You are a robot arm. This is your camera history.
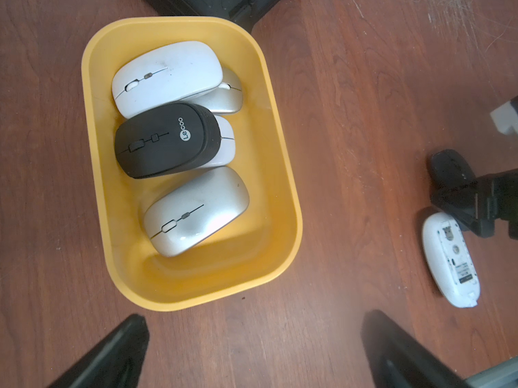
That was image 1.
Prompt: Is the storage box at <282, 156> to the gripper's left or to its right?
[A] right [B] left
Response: A

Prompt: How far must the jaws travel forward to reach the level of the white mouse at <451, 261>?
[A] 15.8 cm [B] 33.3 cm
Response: A

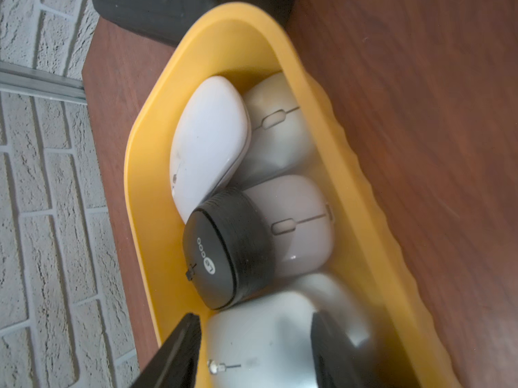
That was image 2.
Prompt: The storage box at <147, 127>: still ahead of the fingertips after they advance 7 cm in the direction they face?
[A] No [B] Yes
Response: B

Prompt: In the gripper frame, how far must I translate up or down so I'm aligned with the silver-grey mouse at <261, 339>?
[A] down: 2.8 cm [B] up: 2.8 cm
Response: A

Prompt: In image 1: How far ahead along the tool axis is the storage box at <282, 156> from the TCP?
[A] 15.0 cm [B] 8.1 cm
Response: A

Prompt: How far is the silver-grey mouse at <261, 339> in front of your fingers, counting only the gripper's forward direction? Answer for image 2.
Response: 0.9 cm

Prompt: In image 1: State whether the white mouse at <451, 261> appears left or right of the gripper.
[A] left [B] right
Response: B

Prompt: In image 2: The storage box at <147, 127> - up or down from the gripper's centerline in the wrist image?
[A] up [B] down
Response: A

